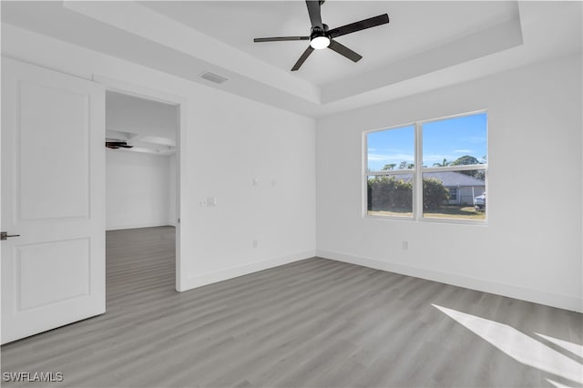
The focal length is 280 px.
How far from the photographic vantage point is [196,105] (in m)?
3.79

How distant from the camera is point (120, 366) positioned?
2.04 metres

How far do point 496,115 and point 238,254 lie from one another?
3929 mm

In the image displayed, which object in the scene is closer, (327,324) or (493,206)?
(327,324)

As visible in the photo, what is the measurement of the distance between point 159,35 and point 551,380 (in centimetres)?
425

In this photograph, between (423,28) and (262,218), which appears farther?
(262,218)

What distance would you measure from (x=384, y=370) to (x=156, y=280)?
3.26 meters

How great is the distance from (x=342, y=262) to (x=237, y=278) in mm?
1920

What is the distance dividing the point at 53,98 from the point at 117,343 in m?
2.25

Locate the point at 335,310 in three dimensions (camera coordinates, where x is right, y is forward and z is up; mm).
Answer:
(472, 3023, -1242)

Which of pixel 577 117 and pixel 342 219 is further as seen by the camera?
pixel 342 219

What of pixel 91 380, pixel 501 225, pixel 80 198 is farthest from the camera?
pixel 501 225

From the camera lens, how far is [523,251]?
131 inches

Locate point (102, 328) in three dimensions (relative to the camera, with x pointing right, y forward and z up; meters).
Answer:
(-1.75, 2.61, -1.24)

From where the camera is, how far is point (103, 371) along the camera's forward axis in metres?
1.99

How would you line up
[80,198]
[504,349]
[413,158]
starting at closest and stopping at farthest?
[504,349], [80,198], [413,158]

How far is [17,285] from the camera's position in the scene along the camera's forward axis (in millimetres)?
2395

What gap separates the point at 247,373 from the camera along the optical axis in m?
1.97

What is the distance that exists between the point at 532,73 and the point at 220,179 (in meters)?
4.05

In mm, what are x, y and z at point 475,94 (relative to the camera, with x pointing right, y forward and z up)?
(2385, 3656, 1290)

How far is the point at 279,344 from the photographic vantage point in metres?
2.35

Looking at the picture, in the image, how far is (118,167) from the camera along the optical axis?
9.77 metres

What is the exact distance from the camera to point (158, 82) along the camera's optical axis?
340 centimetres
